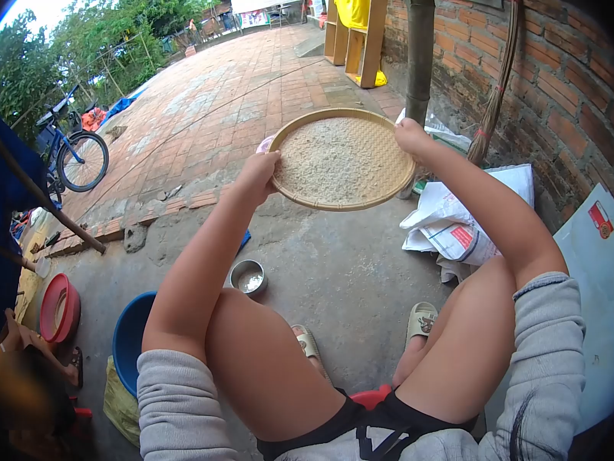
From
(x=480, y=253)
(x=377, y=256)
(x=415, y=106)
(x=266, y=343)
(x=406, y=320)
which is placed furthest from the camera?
(x=377, y=256)

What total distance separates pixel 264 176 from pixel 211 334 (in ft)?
0.813

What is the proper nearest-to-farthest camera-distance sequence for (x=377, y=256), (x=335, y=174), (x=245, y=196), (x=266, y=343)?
(x=266, y=343), (x=245, y=196), (x=335, y=174), (x=377, y=256)

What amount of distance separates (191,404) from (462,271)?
31.46 inches

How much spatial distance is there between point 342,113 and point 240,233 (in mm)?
342

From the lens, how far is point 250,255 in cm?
90.3

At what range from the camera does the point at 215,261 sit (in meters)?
0.276

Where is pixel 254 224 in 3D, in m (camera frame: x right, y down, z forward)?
(-0.213, -0.026, 0.955)

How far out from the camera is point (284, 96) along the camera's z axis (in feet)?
5.290

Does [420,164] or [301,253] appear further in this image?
[301,253]

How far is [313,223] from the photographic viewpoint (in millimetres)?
951

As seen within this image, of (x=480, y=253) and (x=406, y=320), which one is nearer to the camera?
(x=480, y=253)

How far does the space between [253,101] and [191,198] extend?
1.078 meters

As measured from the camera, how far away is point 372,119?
1.481ft

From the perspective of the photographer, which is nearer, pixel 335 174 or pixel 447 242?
pixel 335 174

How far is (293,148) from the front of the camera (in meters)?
0.441

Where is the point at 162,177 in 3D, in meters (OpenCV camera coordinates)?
(-0.927, -0.337, 1.286)

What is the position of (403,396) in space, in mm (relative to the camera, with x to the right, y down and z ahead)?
(179, 303, 328)

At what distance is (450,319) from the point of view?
12.45 inches

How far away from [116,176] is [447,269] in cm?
226.7

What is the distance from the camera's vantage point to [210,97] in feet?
6.231

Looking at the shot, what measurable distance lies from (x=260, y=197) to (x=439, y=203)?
0.613 metres

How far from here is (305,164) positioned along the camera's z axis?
1.338 feet
